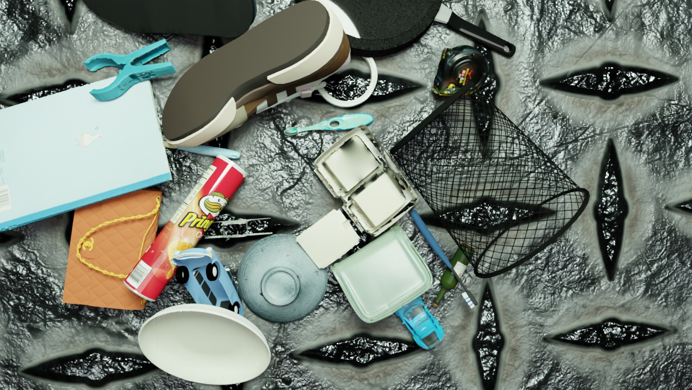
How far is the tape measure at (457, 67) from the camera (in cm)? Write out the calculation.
Opposite edges: (437, 70), (488, 70)
True size parallel to the image plane ≈ 7.5 cm
Apparent size = 488 - 437 = 51 px
Focal length ≈ 500 px
Depth = focal length * true size / apparent size = 500 * 7.5 / 51 = 73.5 cm
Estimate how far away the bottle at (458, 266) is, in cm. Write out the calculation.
Opposite edges: (468, 244), (435, 307)
True size parallel to the image plane ≈ 10.7 cm
Apparent size = sqrt((468 - 435)^2 + (307 - 244)^2) = 71 px
Depth = focal length * true size / apparent size = 500 * 10.7 / 71 = 75.4 cm
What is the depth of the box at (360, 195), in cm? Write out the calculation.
Opposite edges: (296, 241), (396, 164)
True size parallel to the image plane ≈ 18.3 cm
Apparent size = sqrt((396 - 296)^2 + (241 - 164)^2) = 126 px
Depth = focal length * true size / apparent size = 500 * 18.3 / 126 = 72.6 cm
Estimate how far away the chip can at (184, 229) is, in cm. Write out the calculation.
Opposite edges: (234, 162), (136, 294)
True size parallel to the image plane ≈ 22.8 cm
Apparent size = sqrt((234 - 136)^2 + (294 - 162)^2) = 164 px
Depth = focal length * true size / apparent size = 500 * 22.8 / 164 = 69.5 cm
